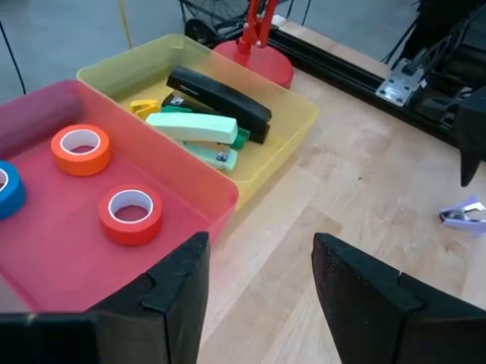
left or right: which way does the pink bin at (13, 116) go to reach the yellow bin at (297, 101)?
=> right
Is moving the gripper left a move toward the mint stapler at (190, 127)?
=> yes
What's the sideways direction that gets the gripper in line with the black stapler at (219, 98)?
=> left
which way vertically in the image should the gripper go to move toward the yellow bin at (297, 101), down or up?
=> up
